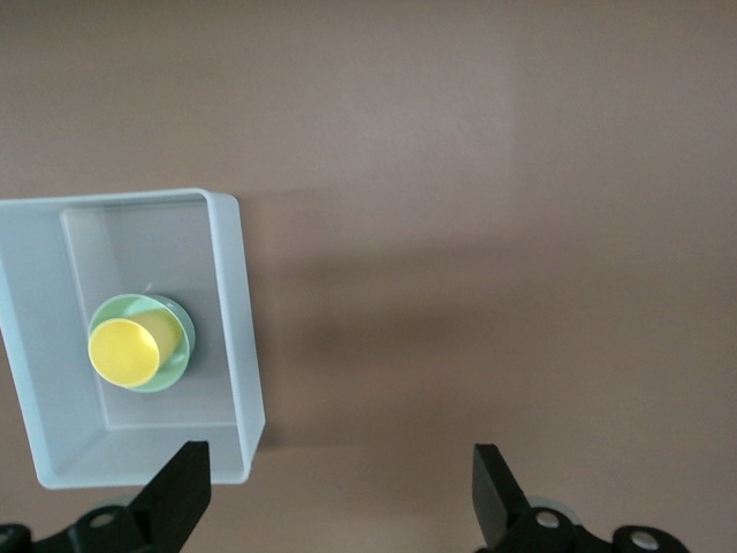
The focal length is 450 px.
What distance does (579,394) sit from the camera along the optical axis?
1.834 feet

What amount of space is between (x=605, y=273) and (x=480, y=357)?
177 millimetres

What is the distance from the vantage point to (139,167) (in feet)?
1.70

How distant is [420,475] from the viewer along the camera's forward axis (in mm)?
595

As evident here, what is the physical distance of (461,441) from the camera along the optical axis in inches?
22.88

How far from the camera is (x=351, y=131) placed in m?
0.50

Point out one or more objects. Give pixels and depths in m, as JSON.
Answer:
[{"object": "cup", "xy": [124, 351], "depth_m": 0.475}, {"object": "bowl", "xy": [181, 334], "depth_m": 0.521}]

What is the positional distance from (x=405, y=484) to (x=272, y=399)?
214mm

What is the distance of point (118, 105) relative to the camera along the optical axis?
504 mm

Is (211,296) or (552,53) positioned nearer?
(552,53)

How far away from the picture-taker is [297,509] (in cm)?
61.7

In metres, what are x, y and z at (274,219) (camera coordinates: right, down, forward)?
(-0.115, -0.073, 0.526)

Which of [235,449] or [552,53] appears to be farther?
[235,449]

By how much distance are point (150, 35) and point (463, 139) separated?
364mm

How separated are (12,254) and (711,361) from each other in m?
0.81

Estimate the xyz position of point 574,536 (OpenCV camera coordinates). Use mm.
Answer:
(45, 57, 99)

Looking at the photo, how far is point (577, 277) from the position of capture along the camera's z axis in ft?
1.72

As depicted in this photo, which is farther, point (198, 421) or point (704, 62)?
point (198, 421)
